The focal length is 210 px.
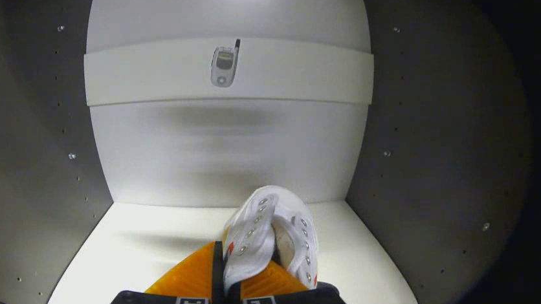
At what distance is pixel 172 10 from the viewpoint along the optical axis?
15.5 cm

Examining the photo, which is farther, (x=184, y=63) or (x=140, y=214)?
(x=140, y=214)

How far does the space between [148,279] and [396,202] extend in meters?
0.262

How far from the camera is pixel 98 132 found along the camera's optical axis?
190 millimetres

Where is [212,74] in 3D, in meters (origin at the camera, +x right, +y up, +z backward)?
(-0.055, 0.090, -0.192)

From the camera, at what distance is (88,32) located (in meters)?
0.134

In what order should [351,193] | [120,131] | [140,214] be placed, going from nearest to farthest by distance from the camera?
[120,131], [140,214], [351,193]

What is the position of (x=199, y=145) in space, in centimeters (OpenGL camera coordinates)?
(-7.7, 0.8, -22.3)

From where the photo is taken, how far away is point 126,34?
0.153 meters

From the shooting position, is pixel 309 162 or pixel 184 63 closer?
pixel 184 63

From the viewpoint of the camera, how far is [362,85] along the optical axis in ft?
0.745

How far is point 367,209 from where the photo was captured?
24.6 centimetres

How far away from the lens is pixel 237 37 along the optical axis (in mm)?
182

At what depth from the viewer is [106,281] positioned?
0.116 meters

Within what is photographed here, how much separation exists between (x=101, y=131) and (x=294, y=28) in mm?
259

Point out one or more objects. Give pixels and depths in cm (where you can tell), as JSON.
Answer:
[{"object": "white shoe cabinet", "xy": [22, 155]}, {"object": "white cross rail", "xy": [133, 72], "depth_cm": 17.2}, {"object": "flip phone", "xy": [224, 66], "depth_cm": 19.2}, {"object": "bright floor shelf", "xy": [133, 259], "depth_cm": 15.6}]

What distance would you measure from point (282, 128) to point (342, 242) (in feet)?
0.548

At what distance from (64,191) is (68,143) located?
2.29 inches
